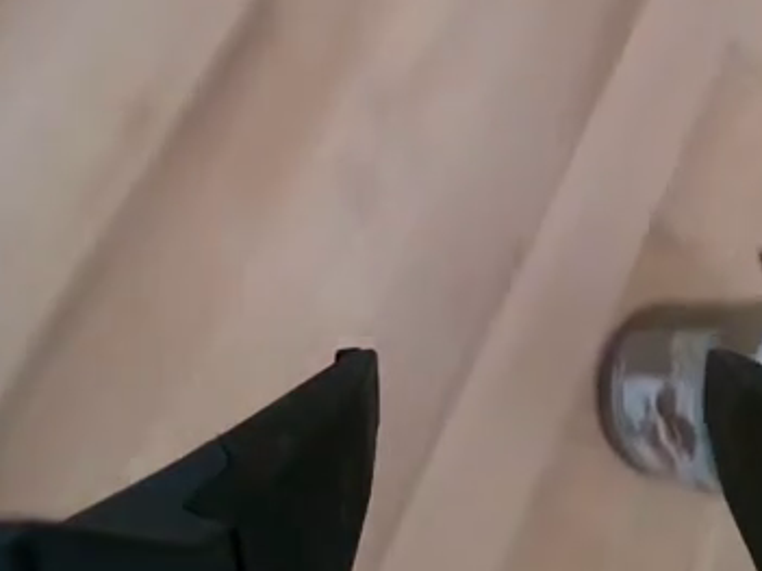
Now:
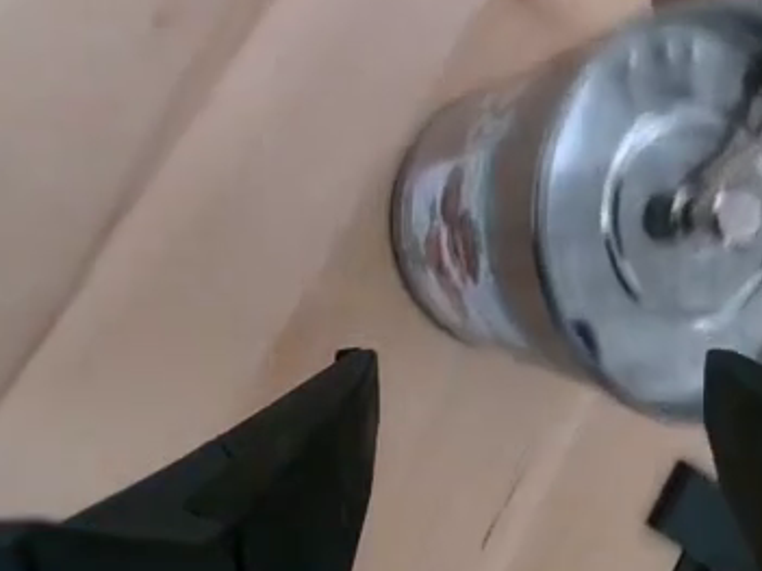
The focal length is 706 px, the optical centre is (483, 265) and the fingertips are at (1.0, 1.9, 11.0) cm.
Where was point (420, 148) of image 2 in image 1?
[622, 352]
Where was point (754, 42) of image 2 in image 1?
out of view
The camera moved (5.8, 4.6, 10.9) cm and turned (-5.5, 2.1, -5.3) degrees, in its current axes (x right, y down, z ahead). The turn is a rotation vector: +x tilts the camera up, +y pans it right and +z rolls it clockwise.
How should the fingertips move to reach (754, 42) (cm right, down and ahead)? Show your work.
In image 1: out of view, so can't triangulate
Estimated depth ≈ 12.6 cm
Right of the camera = (x - centre x) * depth / focal length = (754 - 483) * 12.6 / 706 = 4.8 cm
Down from the camera = (y - centre y) * depth / focal length = (42 - 265) * 12.6 / 706 = -4.0 cm
From the fingertips = (right, down, depth) - fingertips = (4.8, -4.0, 12.6) - (1.0, 1.9, 11.0) = (3.8, -5.9, 1.6) cm
Would closing now pinch that exact spot? no
